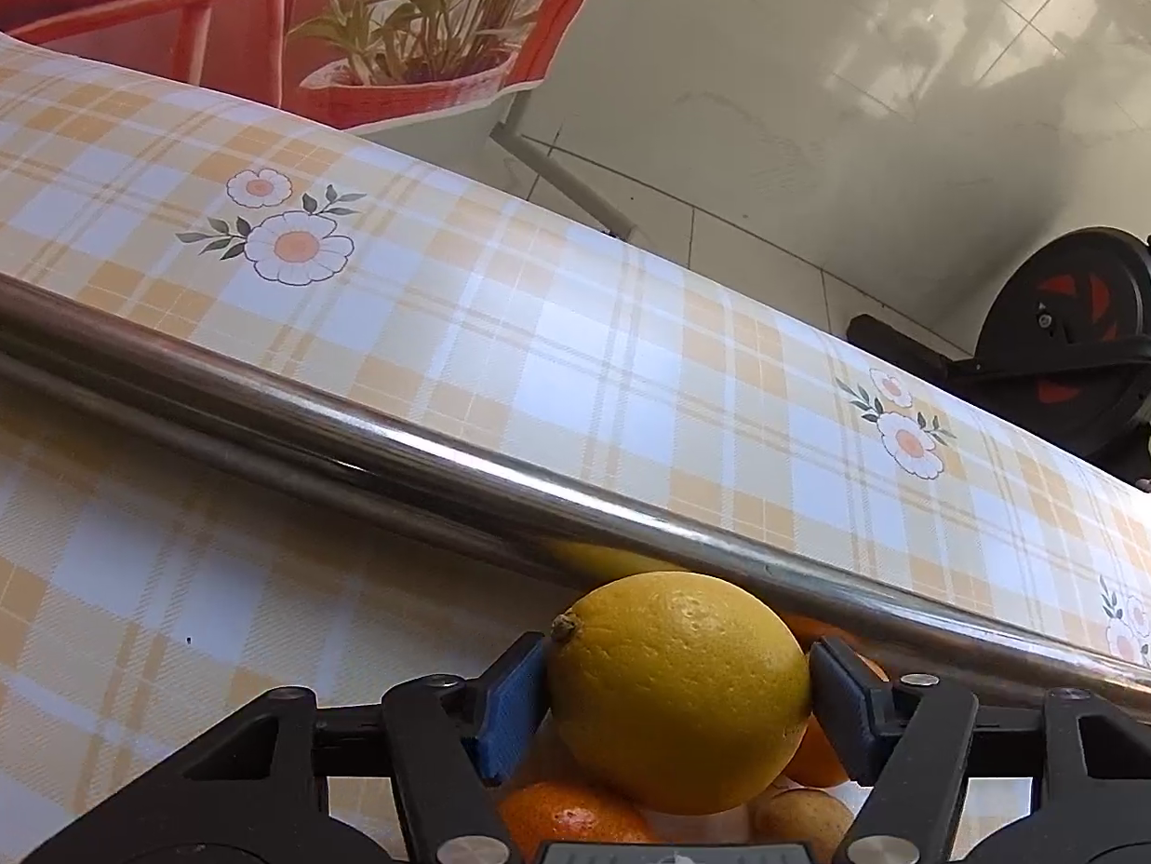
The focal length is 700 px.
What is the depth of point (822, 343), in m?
0.326
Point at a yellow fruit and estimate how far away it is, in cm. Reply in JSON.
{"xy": [677, 684], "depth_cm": 12.3}
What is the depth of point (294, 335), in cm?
18.6
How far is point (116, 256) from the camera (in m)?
0.164
